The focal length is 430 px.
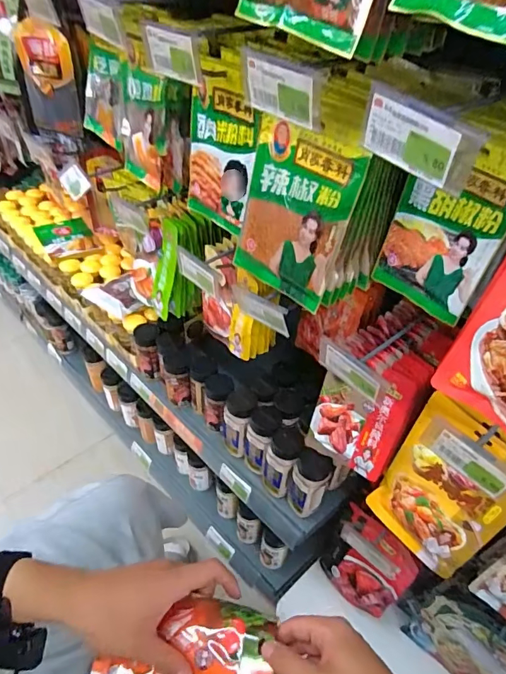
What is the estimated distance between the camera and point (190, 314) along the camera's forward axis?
1.051 m

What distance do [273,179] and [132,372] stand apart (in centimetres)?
61.7

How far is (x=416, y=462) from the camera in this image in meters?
0.558

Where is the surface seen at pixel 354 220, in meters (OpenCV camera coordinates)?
(0.117, -0.127, 0.515)

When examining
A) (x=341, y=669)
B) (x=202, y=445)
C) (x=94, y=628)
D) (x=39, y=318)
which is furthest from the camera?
(x=39, y=318)

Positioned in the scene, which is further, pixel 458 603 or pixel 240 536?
pixel 240 536

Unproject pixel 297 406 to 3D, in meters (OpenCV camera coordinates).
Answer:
(0.083, 0.133, 0.789)

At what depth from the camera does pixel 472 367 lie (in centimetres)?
45.9

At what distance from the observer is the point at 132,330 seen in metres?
0.967

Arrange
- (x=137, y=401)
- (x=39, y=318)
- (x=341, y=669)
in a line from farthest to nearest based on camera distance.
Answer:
(x=39, y=318) > (x=137, y=401) > (x=341, y=669)

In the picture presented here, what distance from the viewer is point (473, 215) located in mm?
451

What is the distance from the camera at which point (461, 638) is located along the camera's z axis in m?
0.657

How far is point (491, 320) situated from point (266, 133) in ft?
1.061

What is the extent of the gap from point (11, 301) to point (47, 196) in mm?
373

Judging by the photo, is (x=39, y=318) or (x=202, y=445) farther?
(x=39, y=318)

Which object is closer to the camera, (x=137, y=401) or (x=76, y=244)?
(x=137, y=401)

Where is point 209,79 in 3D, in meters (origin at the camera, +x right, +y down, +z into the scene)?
(-0.051, -0.311, 0.601)

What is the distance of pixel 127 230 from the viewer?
0.985 meters

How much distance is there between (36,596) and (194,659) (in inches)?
5.88

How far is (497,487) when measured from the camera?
0.411 m

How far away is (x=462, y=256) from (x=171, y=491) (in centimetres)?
84.8

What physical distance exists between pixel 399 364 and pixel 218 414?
400 mm

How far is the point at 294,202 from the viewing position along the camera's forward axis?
21.20 inches
